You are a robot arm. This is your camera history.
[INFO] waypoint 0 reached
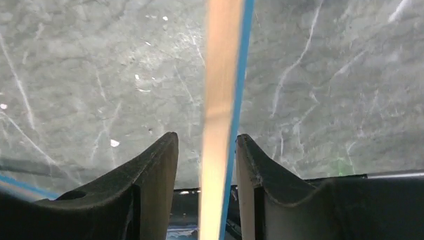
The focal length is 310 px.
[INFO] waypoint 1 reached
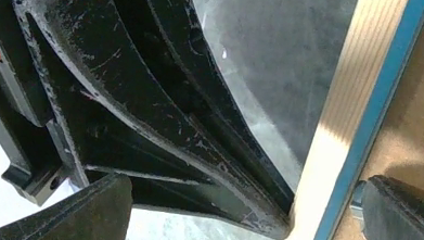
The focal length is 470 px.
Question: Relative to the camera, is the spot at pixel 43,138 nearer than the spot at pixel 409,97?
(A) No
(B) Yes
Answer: (A) No

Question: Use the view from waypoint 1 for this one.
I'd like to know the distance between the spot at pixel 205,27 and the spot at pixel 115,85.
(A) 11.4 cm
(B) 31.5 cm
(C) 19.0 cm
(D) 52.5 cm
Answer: (A) 11.4 cm

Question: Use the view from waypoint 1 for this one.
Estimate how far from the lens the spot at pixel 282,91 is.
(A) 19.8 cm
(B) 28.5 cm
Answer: (A) 19.8 cm

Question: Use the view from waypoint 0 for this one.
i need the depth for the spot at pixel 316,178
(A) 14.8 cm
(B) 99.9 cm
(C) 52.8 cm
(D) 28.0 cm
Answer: (D) 28.0 cm

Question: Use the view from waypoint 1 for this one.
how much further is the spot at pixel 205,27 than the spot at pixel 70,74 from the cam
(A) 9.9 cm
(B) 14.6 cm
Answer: (A) 9.9 cm

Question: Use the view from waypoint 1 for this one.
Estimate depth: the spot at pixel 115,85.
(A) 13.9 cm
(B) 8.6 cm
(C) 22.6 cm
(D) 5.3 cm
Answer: (A) 13.9 cm

